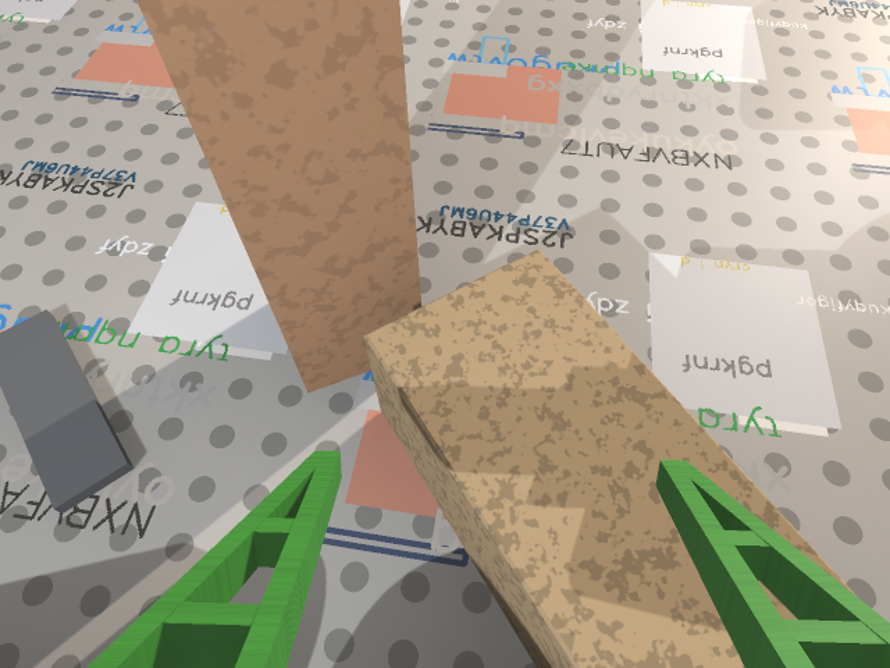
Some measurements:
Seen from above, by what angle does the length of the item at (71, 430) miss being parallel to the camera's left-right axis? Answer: 52°
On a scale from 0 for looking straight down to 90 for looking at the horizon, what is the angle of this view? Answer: 33°
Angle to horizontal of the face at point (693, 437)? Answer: 0°
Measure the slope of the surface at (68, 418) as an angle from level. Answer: 0°
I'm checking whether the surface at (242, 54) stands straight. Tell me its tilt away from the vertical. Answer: 0°
